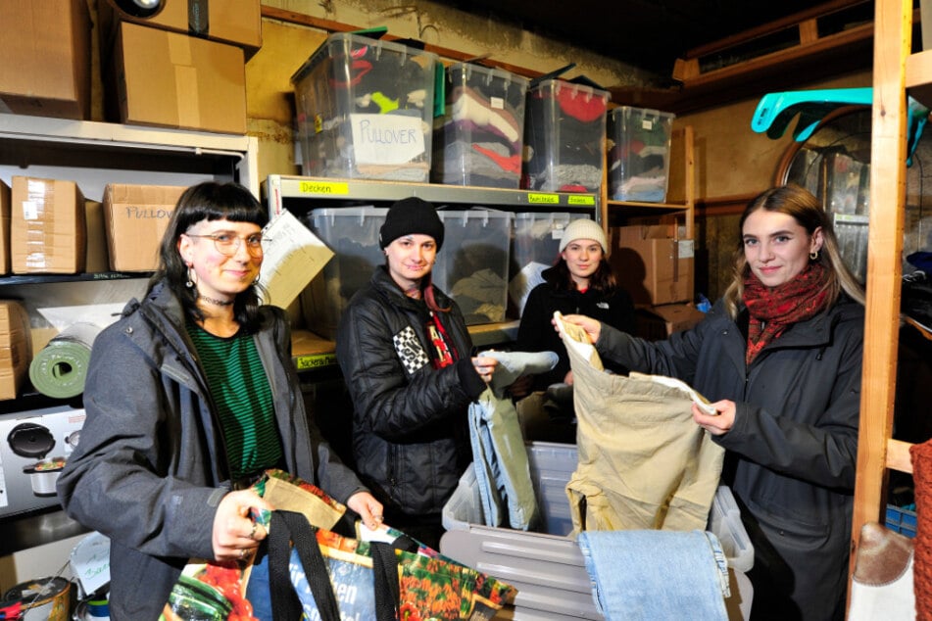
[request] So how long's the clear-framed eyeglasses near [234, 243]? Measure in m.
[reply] 0.144 m
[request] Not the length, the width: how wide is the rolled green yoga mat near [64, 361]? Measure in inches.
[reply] 5.1 in
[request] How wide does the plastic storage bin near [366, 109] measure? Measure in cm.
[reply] 44.3 cm
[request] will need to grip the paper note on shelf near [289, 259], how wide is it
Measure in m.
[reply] 0.171 m
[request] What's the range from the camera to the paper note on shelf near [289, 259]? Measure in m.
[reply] 1.694 m
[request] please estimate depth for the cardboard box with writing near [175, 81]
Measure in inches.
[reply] 60.7 in
